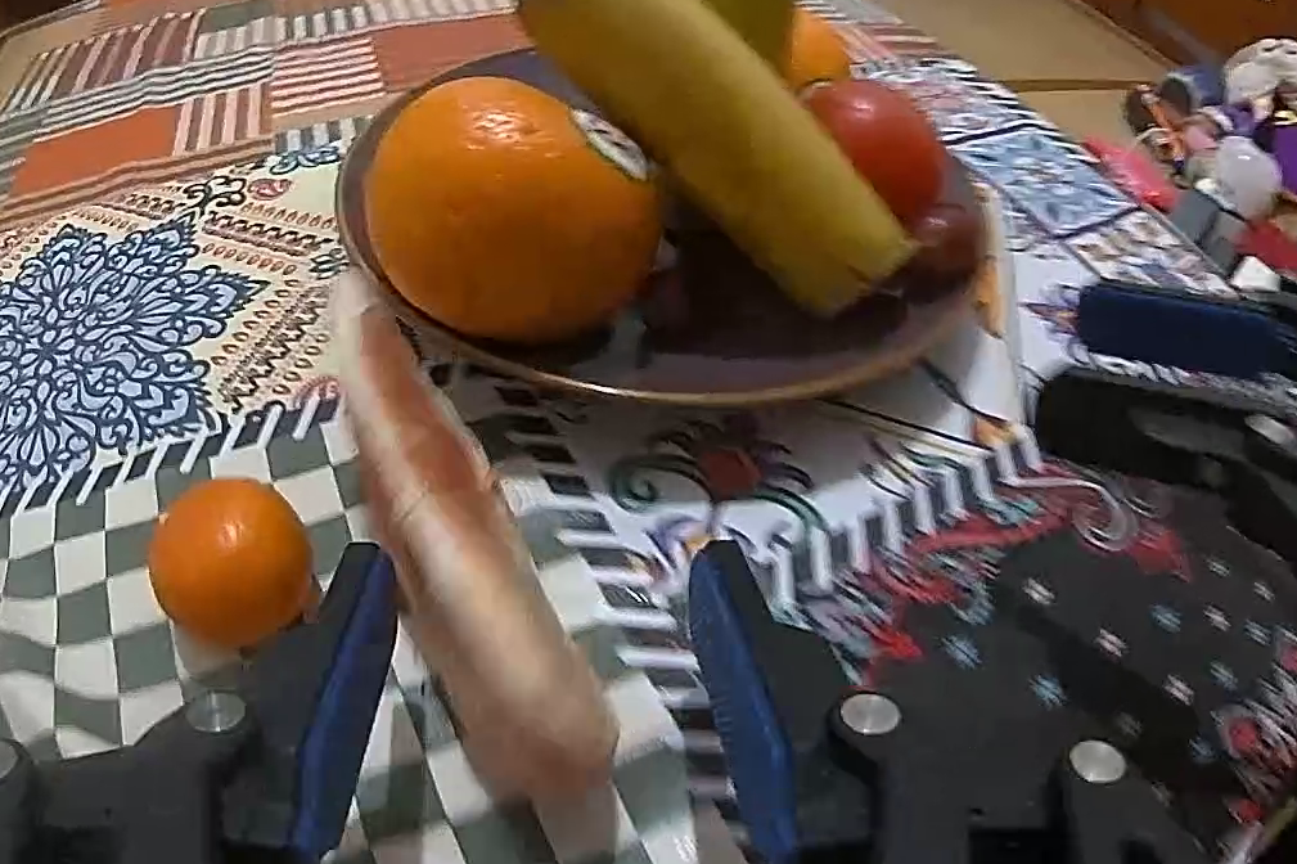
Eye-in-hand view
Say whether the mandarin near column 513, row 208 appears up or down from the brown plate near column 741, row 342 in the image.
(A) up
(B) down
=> A
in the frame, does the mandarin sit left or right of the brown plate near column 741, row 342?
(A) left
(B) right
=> A
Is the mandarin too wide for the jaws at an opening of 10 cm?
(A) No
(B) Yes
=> A
